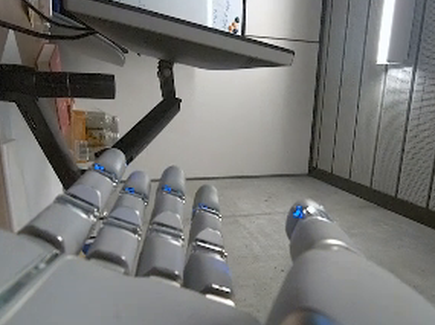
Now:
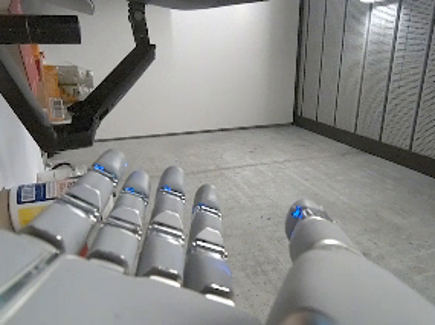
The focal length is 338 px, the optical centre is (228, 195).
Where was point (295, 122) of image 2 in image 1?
[311, 174]
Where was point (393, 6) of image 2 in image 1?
[408, 69]
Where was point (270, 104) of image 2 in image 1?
[287, 155]
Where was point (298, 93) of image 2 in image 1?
[314, 145]
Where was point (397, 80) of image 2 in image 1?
[413, 138]
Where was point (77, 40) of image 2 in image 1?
[111, 95]
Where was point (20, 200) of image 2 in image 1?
hidden
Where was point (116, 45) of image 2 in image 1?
[143, 98]
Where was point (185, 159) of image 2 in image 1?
hidden
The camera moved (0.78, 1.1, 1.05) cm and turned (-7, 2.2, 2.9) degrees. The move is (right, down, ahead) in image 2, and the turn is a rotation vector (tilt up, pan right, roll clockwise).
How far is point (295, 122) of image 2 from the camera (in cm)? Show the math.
In image 1: (311, 174)
Lens distortion: small, but non-square pixels can throw off triangulation
Depth ≈ 250.9 cm
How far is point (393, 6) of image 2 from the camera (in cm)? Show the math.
In image 1: (408, 69)
Lens distortion: small, but non-square pixels can throw off triangulation
Depth ≈ 161.9 cm
